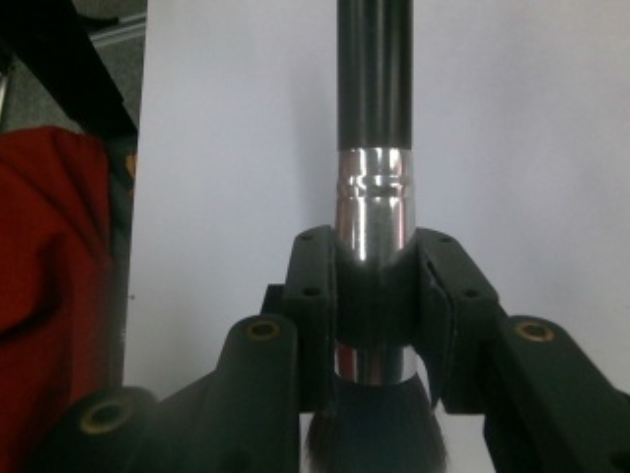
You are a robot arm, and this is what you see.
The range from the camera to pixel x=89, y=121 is 46.3 centimetres.
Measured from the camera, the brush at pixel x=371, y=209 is 7.4 centimetres away.
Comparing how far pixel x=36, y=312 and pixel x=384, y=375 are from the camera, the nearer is pixel x=384, y=375.
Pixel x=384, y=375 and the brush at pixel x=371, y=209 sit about 3.4 centimetres from each other.
